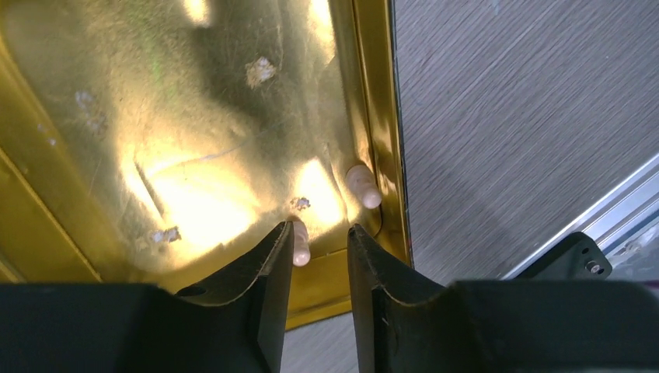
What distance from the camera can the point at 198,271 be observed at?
0.21 metres

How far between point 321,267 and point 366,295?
0.13 metres

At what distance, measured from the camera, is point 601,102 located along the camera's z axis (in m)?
0.21

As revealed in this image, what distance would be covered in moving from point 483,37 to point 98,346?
0.664 ft

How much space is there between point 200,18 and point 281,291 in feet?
0.39

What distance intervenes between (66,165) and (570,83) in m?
0.28

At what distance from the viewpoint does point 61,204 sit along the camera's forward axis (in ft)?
0.55

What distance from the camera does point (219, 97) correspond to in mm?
160

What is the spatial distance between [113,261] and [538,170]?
27.6 cm

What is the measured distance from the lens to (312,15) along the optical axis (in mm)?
151

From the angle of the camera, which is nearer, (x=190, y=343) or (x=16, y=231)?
(x=190, y=343)

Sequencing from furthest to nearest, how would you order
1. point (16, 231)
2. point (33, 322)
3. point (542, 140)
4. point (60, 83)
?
point (542, 140) > point (16, 231) > point (60, 83) > point (33, 322)

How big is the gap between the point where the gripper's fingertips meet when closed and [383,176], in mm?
58

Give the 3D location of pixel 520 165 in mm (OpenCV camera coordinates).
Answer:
(131, -17, 224)

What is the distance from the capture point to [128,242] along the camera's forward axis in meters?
0.19

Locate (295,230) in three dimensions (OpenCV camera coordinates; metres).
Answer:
(-0.017, 0.023, 0.197)

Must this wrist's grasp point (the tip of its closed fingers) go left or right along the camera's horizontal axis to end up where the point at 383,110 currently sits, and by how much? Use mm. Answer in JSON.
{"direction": "right", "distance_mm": 31}

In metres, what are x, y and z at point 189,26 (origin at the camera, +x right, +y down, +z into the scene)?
(-0.058, -0.071, 0.143)

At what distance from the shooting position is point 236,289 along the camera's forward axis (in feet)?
0.24

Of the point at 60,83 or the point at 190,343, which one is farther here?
the point at 60,83

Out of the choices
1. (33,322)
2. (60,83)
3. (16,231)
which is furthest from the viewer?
(16,231)

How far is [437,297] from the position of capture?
40 millimetres

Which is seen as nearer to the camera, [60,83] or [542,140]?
[60,83]

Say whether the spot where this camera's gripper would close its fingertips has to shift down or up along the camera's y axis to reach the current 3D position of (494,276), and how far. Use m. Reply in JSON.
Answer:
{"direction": "down", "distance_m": 0.052}

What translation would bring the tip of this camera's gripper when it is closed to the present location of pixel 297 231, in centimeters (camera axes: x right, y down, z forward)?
(-1.3, 0.6, 4.7)

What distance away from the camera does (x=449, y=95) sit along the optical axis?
188 millimetres

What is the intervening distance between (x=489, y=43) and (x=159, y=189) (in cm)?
19.1
